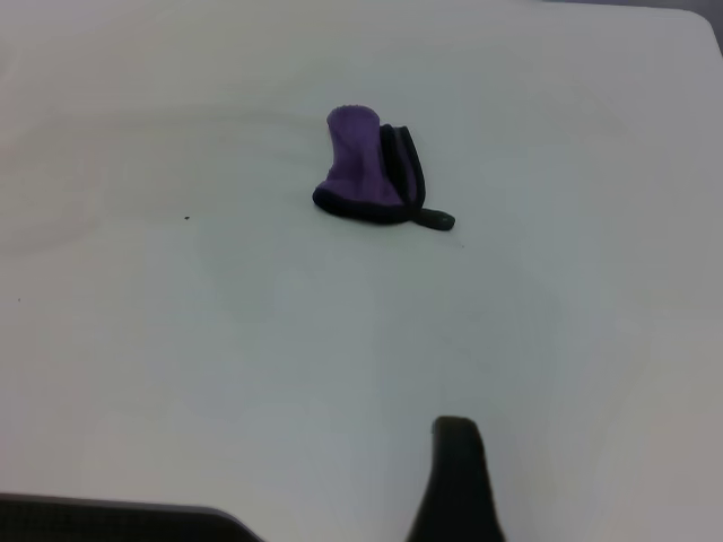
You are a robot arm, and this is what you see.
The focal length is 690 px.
Q1. quick check: the spot at (380, 356) or the spot at (498, 149) closer to cam?
(a) the spot at (380, 356) (b) the spot at (498, 149)
A1. a

Q2. At what distance from the camera does the spot at (485, 427) appear?
(a) 1466 mm (b) 493 mm (c) 850 mm
A2. b

Q3. How far does the spot at (385, 296) lie from the point of view of this shot?
(a) 1064 mm (b) 552 mm
A3. b

